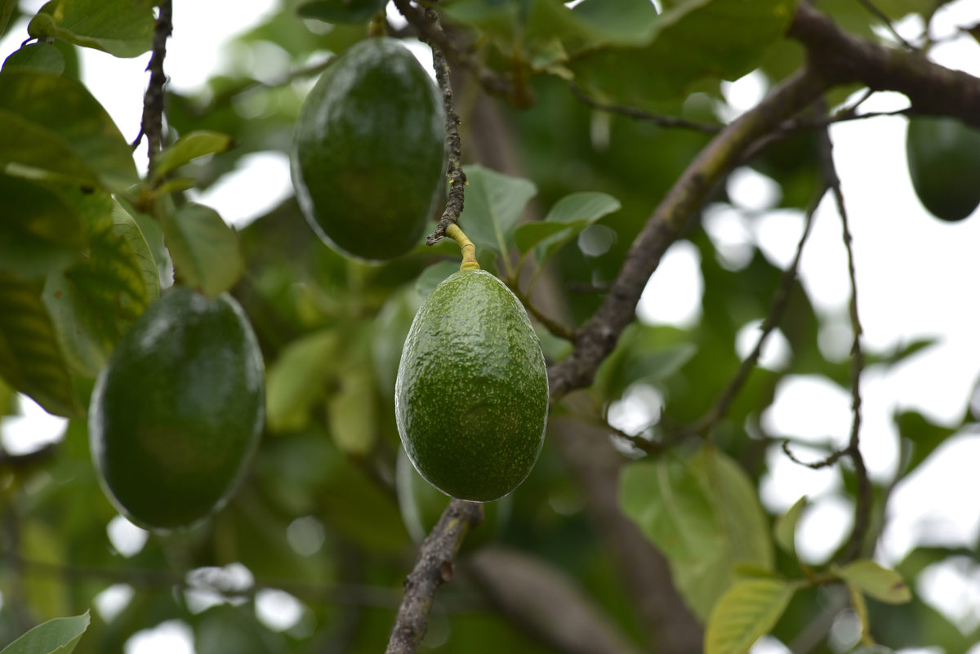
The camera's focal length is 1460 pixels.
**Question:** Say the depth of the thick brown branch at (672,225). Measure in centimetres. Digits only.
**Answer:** 79.7

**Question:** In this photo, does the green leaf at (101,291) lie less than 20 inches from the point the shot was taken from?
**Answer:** No

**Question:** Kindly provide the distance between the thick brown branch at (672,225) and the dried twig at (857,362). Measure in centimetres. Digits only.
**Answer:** 12.5

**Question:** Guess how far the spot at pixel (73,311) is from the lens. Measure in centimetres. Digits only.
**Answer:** 66.9

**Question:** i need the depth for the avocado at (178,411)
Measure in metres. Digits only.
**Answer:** 0.649

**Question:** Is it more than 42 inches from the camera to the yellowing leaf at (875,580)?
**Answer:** No

